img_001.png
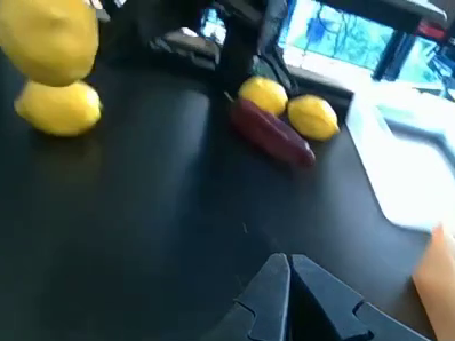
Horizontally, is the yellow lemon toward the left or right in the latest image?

right

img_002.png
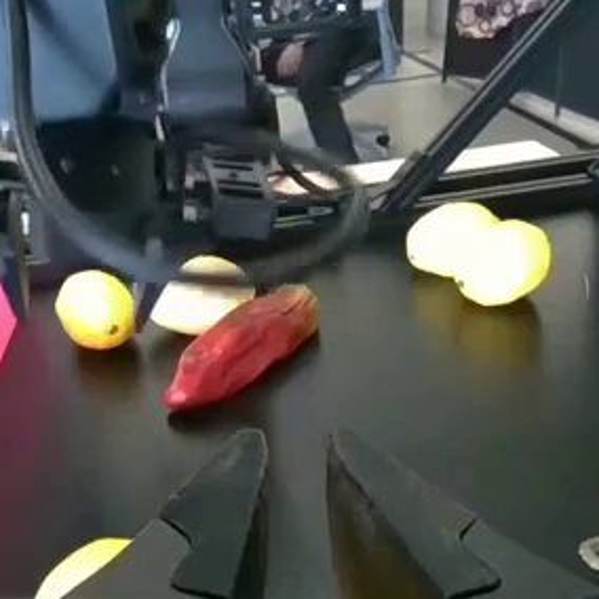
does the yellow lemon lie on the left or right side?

right

